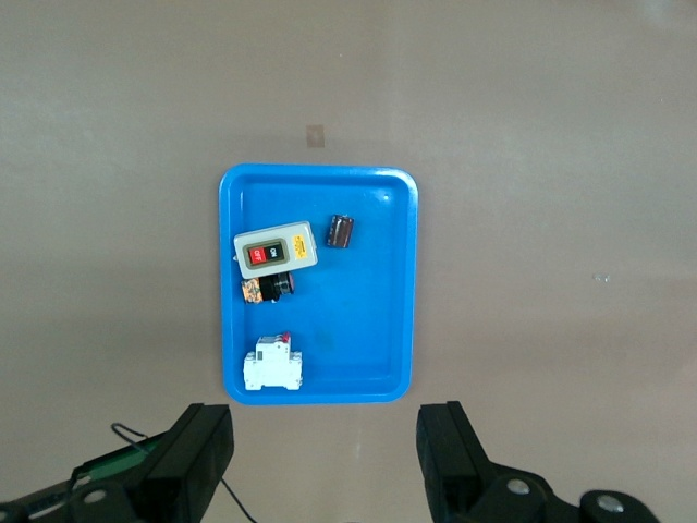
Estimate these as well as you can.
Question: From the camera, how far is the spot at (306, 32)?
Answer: ~0.553 m.

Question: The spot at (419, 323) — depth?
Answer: ~0.625 m.

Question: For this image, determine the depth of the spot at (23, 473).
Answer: ~0.608 m.

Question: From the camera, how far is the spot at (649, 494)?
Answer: ~0.702 m.

